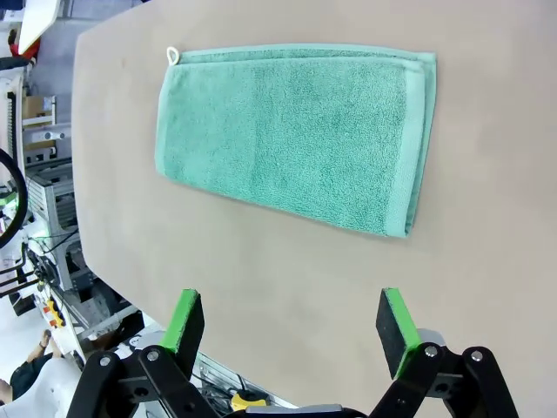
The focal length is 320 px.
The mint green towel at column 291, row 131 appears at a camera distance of 328 millimetres.
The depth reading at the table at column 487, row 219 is 243 millimetres.
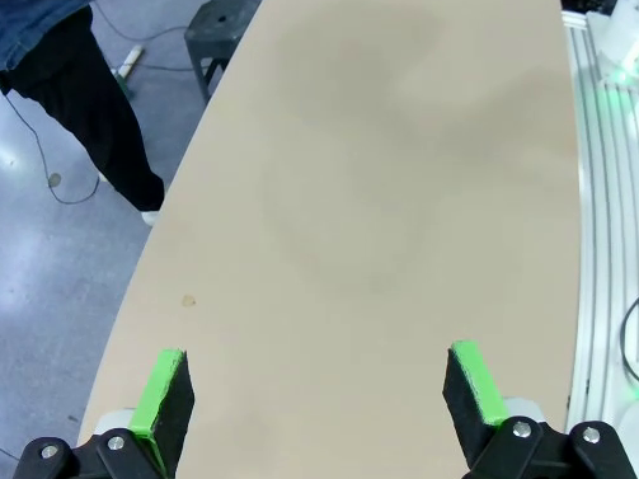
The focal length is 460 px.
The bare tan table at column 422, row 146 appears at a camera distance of 645 millimetres.
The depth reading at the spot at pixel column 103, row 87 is 1135 millimetres.
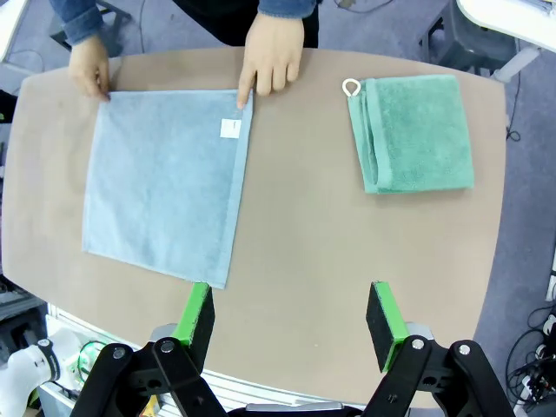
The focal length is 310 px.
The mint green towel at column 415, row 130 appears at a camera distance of 437 millimetres.
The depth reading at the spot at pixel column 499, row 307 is 1224 millimetres.
